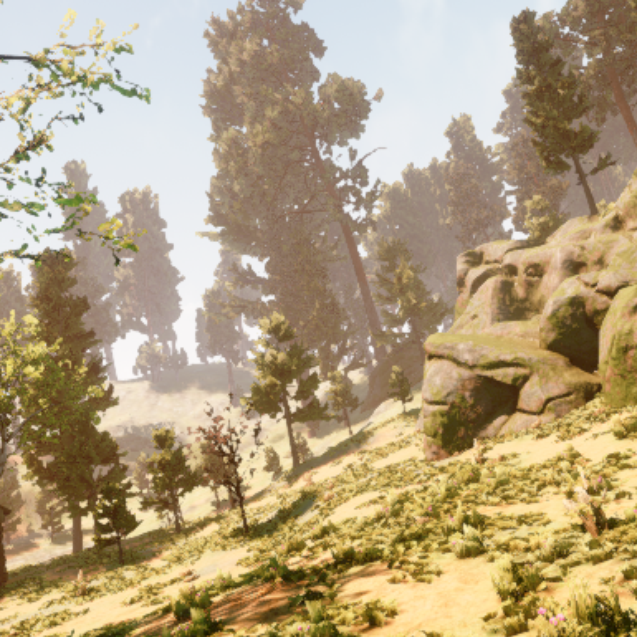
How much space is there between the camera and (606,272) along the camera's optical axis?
19461 millimetres

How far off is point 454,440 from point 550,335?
5560mm

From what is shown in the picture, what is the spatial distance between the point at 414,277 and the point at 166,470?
34447mm

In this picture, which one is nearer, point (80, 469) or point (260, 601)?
point (260, 601)

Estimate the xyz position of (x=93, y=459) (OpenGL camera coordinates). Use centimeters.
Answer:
(-1390, -882, -3403)

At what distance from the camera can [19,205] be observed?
36.1ft

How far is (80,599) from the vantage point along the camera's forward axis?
17.4m

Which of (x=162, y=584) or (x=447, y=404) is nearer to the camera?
(x=162, y=584)

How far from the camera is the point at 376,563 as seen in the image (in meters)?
8.55

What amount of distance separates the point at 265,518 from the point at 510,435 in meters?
12.2

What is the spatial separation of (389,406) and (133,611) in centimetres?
4127

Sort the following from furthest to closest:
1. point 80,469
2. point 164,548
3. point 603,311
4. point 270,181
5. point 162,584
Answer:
point 270,181 > point 80,469 > point 164,548 > point 603,311 > point 162,584

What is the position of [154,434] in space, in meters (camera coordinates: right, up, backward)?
(-9.73, -7.02, -32.59)

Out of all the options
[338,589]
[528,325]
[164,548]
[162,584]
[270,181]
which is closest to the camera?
[338,589]

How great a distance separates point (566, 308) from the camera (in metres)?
19.8

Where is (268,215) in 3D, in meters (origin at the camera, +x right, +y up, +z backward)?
(-6.58, 14.15, -74.53)

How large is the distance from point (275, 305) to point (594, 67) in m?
44.6

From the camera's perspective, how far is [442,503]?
37.8ft

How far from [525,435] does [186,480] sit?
21.4 m

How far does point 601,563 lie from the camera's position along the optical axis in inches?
225

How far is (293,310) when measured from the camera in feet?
236

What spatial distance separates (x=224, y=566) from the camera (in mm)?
16948
